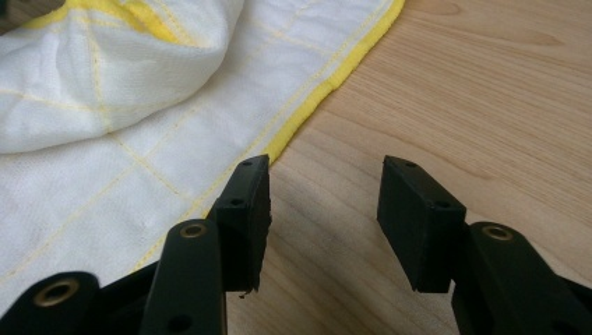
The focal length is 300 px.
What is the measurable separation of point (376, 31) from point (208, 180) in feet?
0.38

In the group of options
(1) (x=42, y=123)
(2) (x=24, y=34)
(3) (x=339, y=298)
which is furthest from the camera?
(2) (x=24, y=34)

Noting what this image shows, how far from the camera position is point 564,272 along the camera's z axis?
0.10 metres

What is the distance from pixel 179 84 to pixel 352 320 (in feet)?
0.39

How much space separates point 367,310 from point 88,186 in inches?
4.75

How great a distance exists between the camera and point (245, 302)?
4.06 inches

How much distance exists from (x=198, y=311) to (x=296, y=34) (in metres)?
0.15

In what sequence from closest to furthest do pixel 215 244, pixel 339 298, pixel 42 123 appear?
pixel 215 244, pixel 339 298, pixel 42 123

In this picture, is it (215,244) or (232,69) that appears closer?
(215,244)

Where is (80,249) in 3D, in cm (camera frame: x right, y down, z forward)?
(-8.1, 3.1, 11.4)

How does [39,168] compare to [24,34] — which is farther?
[24,34]

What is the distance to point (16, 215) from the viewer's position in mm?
122

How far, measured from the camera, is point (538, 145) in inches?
4.95

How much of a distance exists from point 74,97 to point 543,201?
19.7 centimetres

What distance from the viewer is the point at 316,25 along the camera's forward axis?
167 millimetres

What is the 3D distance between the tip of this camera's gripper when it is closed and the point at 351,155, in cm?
2.4

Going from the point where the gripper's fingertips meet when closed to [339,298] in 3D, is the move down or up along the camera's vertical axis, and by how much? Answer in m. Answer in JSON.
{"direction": "down", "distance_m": 0.038}

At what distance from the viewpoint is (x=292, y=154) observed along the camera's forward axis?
0.13 metres

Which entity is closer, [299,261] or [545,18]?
[299,261]

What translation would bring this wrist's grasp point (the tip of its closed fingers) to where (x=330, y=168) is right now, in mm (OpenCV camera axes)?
(6, -6, 13)

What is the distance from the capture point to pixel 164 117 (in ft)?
0.47

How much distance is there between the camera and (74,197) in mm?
125

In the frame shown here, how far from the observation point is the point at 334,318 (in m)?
0.10

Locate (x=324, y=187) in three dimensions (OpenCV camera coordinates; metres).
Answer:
(0.012, 0.008, 0.122)

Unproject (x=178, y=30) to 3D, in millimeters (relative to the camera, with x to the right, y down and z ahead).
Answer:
(-53, -62, 136)

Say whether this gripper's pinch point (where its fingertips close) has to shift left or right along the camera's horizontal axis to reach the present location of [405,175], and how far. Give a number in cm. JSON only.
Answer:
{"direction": "right", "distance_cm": 2.0}

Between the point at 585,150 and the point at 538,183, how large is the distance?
2.8 centimetres
